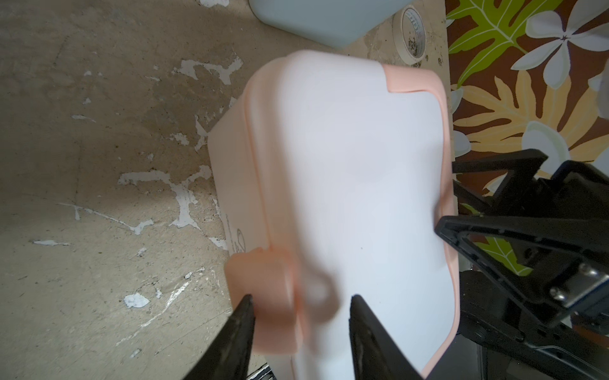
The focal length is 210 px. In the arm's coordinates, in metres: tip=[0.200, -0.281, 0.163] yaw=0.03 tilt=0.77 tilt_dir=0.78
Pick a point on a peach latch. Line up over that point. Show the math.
Peach latch: pixel (260, 289)
Spot straight below the gripper: (303, 308)
Offset right in the picture ~ -0.018 m
Offset up in the picture ~ 0.010 m
Picture right, in the arm's axes = (cos(yaw), sin(yaw)) = (cos(0.03), sin(0.03)) = (1.000, 0.030)
Picture up, in the arm's axes = (-sin(yaw), cos(yaw)) = (-0.030, 1.000)
Move = offset right * picture right + offset up * picture up = -0.018 * (1.000, 0.030) + 0.010 * (-0.030, 1.000) = (-0.018, 0.009) m
New position = tip + move = (0.200, -0.281) + (-0.018, 0.009) = (0.182, -0.272) m
Distance to move = sqrt((-0.018)**2 + 0.009**2) = 0.02012 m
Lined up before the move (within 0.02 m)? 0.02012 >= 0.02, so no
